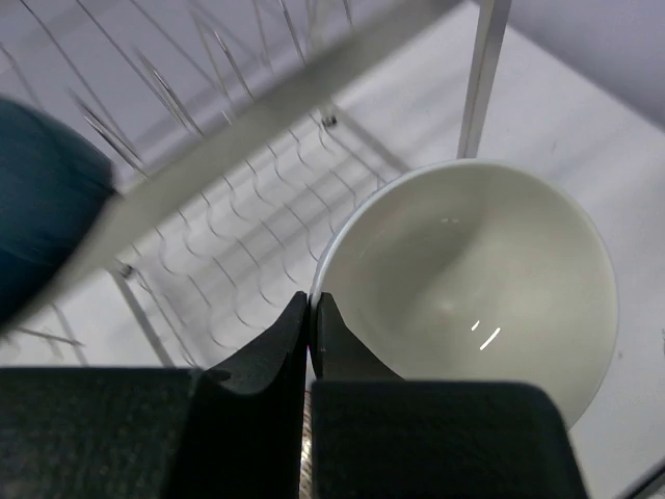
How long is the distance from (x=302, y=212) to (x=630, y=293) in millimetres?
413

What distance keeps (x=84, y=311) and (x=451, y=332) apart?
0.558m

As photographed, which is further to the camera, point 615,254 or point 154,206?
point 615,254

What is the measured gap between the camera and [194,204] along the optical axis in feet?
1.991

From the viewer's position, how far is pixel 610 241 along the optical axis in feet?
1.611

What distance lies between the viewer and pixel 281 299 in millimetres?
527

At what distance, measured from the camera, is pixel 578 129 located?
0.559 m

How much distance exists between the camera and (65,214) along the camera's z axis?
158 mm

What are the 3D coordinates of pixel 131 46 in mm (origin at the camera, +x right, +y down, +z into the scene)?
(-243, -251, 491)

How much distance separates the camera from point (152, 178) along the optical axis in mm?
170

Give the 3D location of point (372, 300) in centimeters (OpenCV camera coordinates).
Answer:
(1.8, 2.1, 18.0)

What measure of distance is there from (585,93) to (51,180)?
670 mm

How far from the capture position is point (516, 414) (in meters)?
0.032

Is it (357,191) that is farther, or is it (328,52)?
(357,191)

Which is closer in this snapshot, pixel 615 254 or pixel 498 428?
pixel 498 428

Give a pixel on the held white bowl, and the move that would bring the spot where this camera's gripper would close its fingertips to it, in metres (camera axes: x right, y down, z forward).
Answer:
(468, 281), offset (0.068, -0.005, 0.034)

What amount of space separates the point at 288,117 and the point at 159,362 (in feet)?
1.422

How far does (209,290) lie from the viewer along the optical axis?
1.801 feet
